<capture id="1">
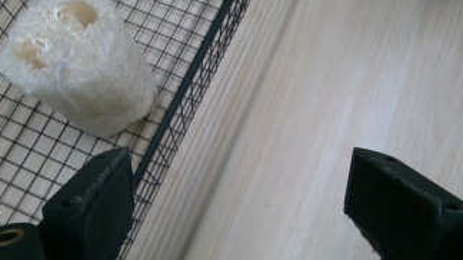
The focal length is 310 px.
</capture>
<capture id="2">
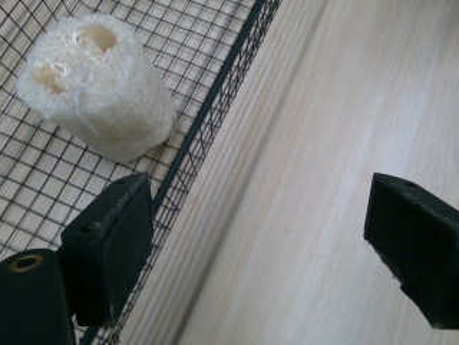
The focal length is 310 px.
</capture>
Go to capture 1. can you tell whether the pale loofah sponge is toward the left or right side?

left

